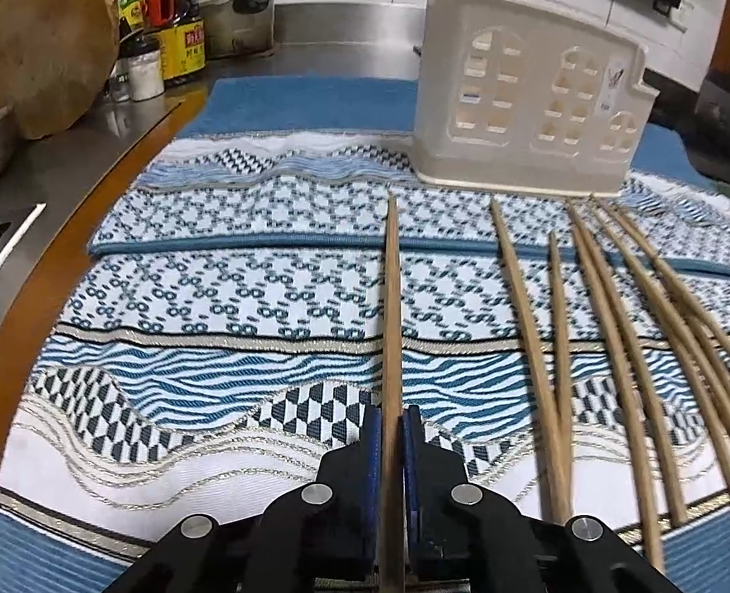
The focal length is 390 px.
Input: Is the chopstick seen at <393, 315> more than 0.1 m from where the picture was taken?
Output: Yes.
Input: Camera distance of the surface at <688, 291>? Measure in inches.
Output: ~7.6 in.
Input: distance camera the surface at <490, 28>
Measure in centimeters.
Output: ~18.9 cm.
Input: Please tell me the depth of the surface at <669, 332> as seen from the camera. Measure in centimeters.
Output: ~17.9 cm.
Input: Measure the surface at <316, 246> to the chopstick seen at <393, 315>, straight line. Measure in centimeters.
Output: ~7.5 cm.
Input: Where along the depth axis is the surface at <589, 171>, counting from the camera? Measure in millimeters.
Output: ~267 mm.
